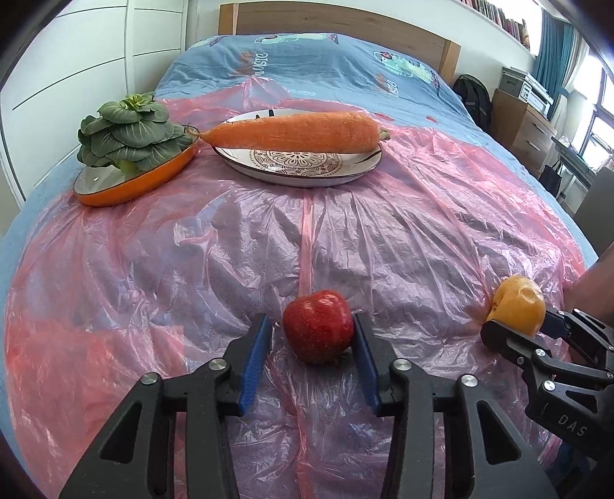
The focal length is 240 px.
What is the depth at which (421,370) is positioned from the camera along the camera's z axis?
7.1 cm

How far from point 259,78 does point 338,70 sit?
0.542 metres

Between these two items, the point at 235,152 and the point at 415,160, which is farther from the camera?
the point at 415,160

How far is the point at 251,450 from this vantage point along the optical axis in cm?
7.2

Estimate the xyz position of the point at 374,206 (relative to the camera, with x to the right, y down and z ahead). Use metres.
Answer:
(0.053, -0.042, 0.180)

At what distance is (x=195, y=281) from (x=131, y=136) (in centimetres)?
17.9

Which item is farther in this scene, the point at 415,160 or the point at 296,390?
the point at 415,160

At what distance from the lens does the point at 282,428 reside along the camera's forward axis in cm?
8.1

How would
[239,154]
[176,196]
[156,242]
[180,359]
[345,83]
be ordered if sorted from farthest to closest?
[345,83]
[239,154]
[176,196]
[156,242]
[180,359]

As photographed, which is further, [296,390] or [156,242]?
[156,242]

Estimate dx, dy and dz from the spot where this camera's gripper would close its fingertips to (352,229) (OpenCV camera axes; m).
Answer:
(0.031, -0.055, 0.030)

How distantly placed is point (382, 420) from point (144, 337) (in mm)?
121

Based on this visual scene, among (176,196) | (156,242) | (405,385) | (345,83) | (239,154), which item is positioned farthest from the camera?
(345,83)

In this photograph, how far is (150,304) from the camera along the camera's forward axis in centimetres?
10.4

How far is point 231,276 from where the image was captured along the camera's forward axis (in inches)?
4.96

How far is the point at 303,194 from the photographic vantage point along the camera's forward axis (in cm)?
18.1

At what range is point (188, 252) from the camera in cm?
12.9

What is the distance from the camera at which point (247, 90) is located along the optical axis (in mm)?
300

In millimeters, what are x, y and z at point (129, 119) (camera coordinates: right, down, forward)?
(-175, -137, 149)

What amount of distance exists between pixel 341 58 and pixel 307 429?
100.7 centimetres

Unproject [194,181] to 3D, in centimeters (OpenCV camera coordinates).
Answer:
(-10.0, -6.9, 18.2)

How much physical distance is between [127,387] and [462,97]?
1.837m

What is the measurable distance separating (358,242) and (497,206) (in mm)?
214

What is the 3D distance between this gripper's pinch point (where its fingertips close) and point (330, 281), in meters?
0.026

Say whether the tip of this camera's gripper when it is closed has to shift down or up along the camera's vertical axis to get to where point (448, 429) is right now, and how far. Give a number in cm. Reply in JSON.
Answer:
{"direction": "down", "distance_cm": 2.4}

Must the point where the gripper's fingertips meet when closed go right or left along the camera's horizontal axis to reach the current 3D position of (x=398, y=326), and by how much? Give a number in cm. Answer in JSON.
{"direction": "right", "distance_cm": 4.9}

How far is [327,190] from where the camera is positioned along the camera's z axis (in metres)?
0.189
